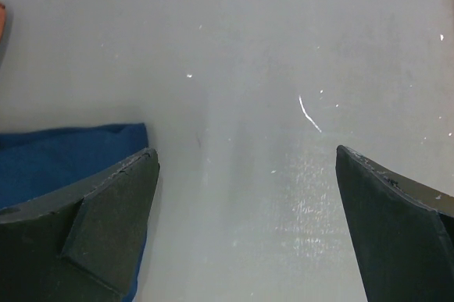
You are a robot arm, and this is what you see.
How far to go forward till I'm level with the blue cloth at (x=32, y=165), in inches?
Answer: 1.4 in.
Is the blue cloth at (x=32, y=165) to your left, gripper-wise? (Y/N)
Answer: Y.
